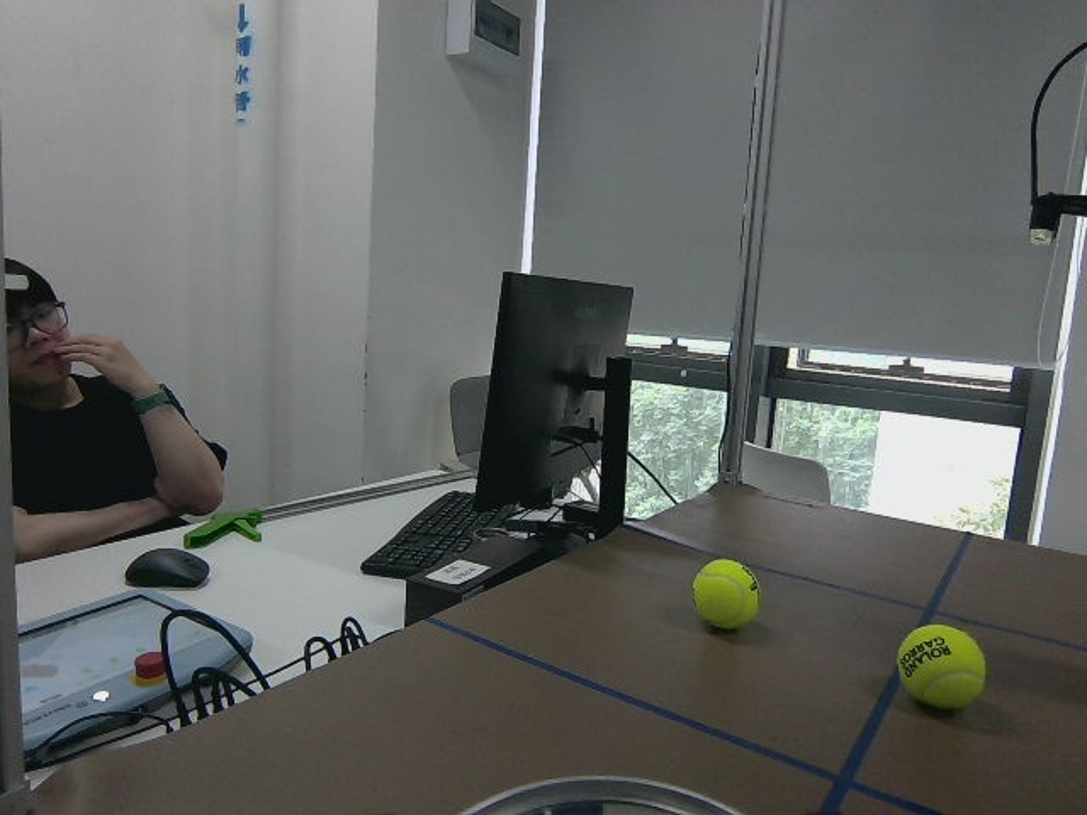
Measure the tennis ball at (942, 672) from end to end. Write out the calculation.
Actual size ≈ 6.6 cm
Opposite edges: (942, 625), (942, 707)
Size in the image = 707 − 625 = 82 px
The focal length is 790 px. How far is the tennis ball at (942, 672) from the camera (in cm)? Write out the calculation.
Depth = focal length × actual size / size in the image = 790 × 6.6 / 82 = 63.6 cm
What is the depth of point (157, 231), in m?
2.380
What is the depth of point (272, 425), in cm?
259.4
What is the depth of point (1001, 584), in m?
0.989
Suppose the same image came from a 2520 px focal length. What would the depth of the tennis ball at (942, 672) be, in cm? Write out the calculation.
Depth = focal length × actual size / size in the image = 2520 × 6.6 / 82 = 202.8 cm
